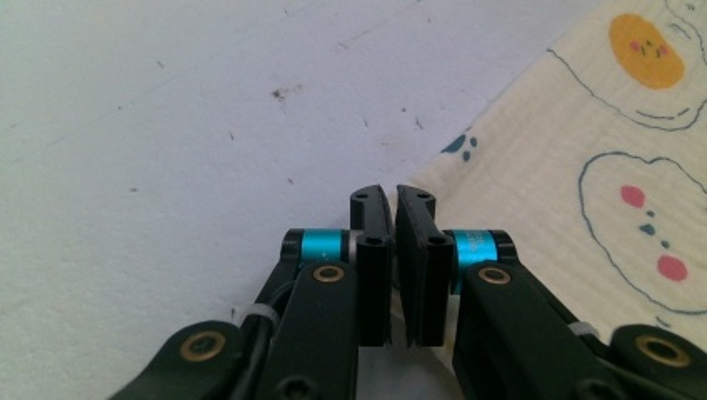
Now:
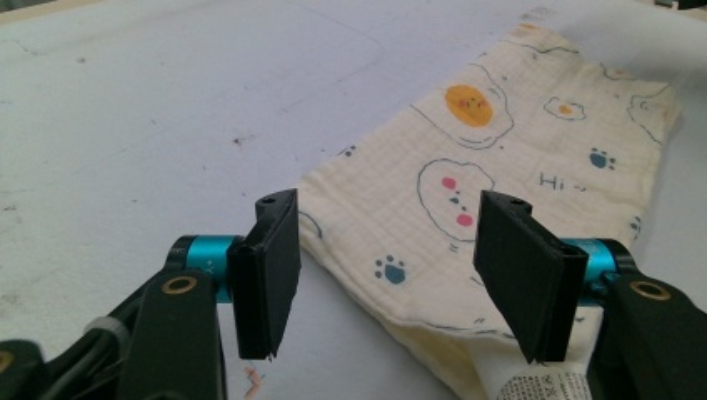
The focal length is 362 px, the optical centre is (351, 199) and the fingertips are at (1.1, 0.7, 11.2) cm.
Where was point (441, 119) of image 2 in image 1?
[602, 77]
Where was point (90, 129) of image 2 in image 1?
[76, 75]
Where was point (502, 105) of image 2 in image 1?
[697, 51]
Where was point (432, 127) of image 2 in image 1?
[589, 97]
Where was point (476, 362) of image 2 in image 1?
out of view
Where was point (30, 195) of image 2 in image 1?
out of view
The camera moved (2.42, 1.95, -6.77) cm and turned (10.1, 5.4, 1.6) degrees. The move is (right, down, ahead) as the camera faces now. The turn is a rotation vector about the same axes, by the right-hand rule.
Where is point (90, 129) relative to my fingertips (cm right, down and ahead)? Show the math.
Same point in image 1: (76, 75)
Lens distortion: small
Without the rotation = (76, 75) rotated by (-10.1, -5.4, -1.6) degrees = (29, 144)
Shift in x = 29 - 90 = -61 px
Pixels from centre = 29 - 351 = -322 px
Depth = (focal length * move right - pixels from centre * move ahead) / shift = (362 * 2.42 - (-322) * (-6.77)) / (-61) = (876.04 - 2179.94) / (-61) = -1303.9 / (-61) = 21.4 cm
Right of the camera ≈ -15.6 cm
Down from the camera ≈ -4.2 cm
From the fingertips = (right, down, depth) - fingertips = (-15.6, -4.2, 21.4) - (1.1, 0.7, 11.2) = (-16.7, -4.9, 10.2) cm
Would the fingertips close on that exact spot? no
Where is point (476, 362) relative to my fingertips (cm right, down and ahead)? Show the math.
Same point in image 1: out of view, so can't triangulate
Depth by eye ≈ 12.3 cm
Right of the camera = (x - centre x) * depth / focal length = (476 - 351) * 12.3 / 362 = 4.2 cm
Down from the camera = (y - centre y) * depth / focal length = (362 - 199) * 12.3 / 362 = 5.5 cm
From the fingertips = (right, down, depth) - fingertips = (4.2, 5.5, 12.3) - (1.1, 0.7, 11.2) = (3.1, 4.8, 1.1) cm
Would the fingertips close on that exact spot? no
